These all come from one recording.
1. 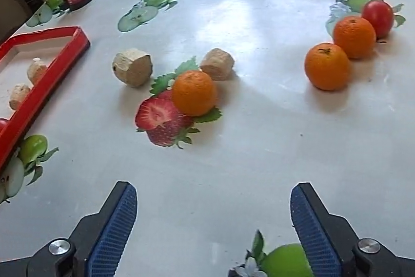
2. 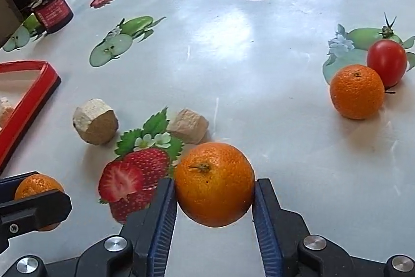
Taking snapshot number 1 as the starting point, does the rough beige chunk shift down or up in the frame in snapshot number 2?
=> down
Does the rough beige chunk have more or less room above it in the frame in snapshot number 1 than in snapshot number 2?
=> less
